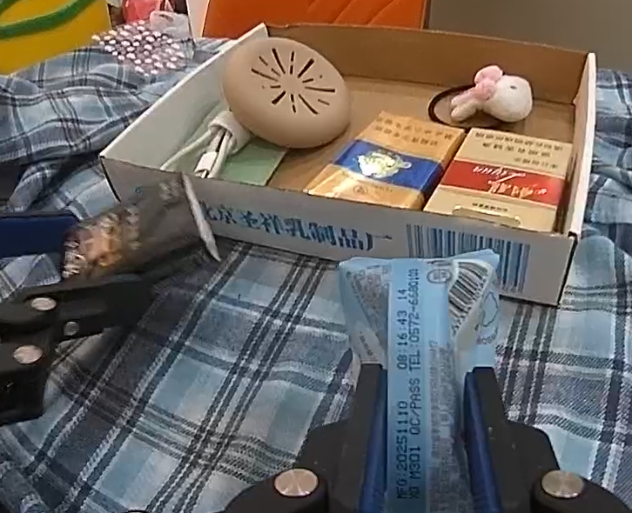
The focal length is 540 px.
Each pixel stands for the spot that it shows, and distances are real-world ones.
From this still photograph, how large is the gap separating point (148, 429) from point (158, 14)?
271.2 cm

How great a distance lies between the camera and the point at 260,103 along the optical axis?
0.956 ft

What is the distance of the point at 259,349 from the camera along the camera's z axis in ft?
0.709

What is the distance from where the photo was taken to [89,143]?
335 millimetres

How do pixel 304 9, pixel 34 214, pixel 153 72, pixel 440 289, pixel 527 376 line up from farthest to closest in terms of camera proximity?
pixel 304 9 > pixel 153 72 > pixel 34 214 > pixel 527 376 > pixel 440 289

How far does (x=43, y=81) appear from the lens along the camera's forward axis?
40.4 cm

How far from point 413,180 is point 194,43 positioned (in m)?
0.314

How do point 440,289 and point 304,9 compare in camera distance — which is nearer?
point 440,289

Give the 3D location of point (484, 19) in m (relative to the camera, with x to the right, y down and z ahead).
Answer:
(0.320, -0.475, 0.953)

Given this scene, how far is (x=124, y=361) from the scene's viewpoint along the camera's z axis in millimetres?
220

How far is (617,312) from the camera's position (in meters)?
0.197

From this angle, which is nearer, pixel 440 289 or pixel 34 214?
pixel 440 289

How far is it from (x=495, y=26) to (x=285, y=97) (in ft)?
2.735

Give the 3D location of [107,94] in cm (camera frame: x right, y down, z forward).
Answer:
(-16.7, -12.3, 38.3)

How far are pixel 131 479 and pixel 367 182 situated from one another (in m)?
0.168

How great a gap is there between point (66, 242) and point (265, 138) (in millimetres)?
137

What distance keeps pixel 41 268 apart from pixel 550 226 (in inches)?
9.93

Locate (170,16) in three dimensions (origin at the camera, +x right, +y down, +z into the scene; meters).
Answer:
(-0.765, -1.161, 2.402)

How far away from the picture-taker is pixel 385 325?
4.80 inches

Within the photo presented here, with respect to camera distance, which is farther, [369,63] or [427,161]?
[369,63]

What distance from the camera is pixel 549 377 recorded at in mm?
182

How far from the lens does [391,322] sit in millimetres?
119

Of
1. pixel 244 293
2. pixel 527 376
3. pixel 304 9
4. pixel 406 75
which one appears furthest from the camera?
pixel 304 9
